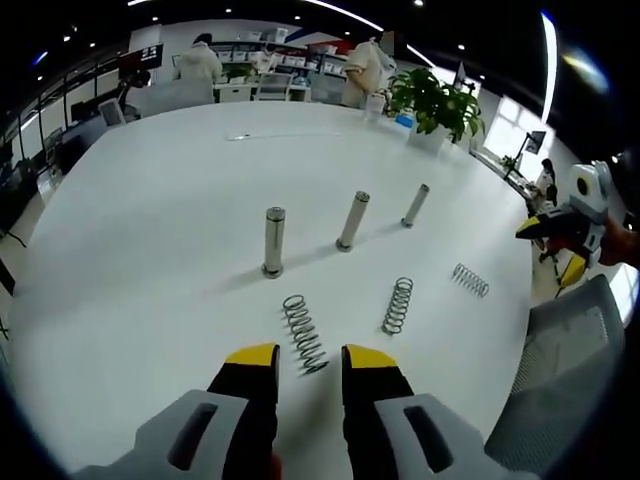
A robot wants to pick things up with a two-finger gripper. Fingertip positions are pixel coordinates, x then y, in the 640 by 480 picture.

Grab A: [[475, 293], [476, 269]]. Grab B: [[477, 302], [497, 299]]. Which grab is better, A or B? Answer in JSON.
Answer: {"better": "A", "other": "misses"}

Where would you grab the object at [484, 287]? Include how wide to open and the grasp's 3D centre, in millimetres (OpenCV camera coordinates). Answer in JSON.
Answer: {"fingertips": [[474, 294], [476, 268]], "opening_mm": 53, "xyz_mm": [199, 39, 202]}

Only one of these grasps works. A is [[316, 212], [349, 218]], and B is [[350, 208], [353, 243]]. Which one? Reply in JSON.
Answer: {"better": "B", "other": "finger_hits_object"}

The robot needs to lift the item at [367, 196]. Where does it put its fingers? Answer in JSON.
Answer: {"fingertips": [[327, 209], [378, 239]]}

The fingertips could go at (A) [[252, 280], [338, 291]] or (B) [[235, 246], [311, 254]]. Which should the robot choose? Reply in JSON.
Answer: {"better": "B", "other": "misses"}

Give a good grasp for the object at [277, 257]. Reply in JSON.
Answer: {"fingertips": [[235, 254], [309, 242]]}

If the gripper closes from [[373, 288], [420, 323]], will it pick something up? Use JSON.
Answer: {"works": true}

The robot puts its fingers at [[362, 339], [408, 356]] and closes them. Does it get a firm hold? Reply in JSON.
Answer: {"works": false, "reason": "misses"}

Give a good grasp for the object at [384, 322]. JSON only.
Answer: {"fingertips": [[377, 295], [415, 314]]}

